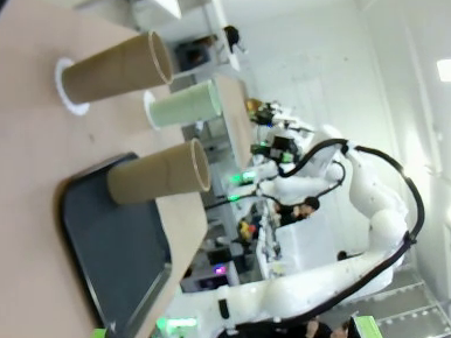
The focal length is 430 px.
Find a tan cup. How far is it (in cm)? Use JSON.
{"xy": [174, 170], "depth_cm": 66.3}
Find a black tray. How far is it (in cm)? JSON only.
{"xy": [117, 245], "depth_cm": 68.7}
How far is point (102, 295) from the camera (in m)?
0.595
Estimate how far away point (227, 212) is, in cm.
251.4
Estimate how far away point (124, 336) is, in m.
0.621
